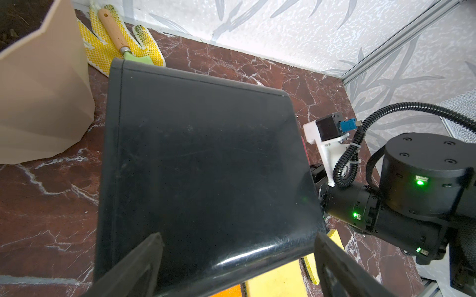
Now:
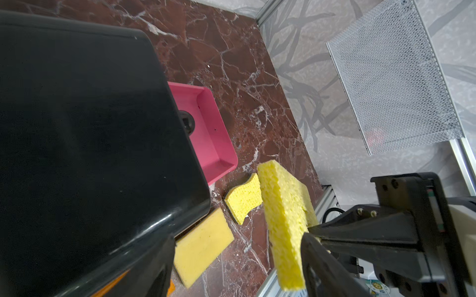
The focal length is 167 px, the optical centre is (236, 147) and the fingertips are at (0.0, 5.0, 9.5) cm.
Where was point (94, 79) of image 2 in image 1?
[261, 121]
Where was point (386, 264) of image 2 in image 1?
out of view
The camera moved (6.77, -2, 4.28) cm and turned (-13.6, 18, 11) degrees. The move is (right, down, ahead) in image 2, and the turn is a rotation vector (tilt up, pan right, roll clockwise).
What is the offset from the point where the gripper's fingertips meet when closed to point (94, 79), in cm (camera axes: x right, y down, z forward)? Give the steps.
Match in image 1: (261, 121)
Lens distortion: small
Corrected for the turn = (261, 121) rotated by (13.6, -18, -11) degrees = (198, 78)
Shift in x = 198 − 94 = 104 px
Pixels from centre = 198 − 236 = -38 px
Depth = (focal length × move right − pixels from centre × move ahead) ÷ shift = (167 × 6.77 − (-38) × 4.28) ÷ 104 = (1130.59 − (-162.64)) ÷ 104 = 1293.23 ÷ 104 = 12.4 cm
Right of the camera ≈ -10.6 cm
Down from the camera ≈ -4.8 cm
From the fingertips = (right, down, depth) − fingertips = (-10.6, -4.8, 12.4) − (0.0, 5.0, 9.5) = (-10.6, -9.8, 2.9) cm
Between the fingers? no
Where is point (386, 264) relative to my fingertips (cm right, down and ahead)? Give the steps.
Match in image 1: out of view, so can't triangulate
Depth by eye ≈ 13.0 cm
Right of the camera ≈ 11.7 cm
Down from the camera ≈ 8.5 cm
From the fingertips = (right, down, depth) − fingertips = (11.7, 8.5, 13.0) − (0.0, 5.0, 9.5) = (11.7, 3.5, 3.5) cm
Between the fingers? no
